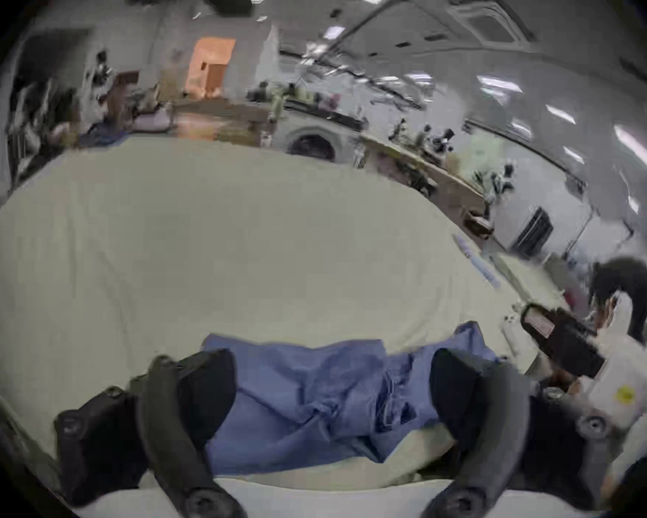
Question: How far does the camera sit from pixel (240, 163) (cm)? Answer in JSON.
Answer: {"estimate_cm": 65.6}

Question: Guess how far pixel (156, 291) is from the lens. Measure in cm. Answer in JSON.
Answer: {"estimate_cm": 22.2}

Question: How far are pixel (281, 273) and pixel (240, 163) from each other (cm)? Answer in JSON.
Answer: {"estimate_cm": 53.4}

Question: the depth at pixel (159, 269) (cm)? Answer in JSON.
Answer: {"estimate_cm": 24.8}

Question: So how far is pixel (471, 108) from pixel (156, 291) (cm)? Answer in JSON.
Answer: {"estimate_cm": 788.9}

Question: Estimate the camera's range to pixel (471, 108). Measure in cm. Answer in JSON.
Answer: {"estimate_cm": 425.7}

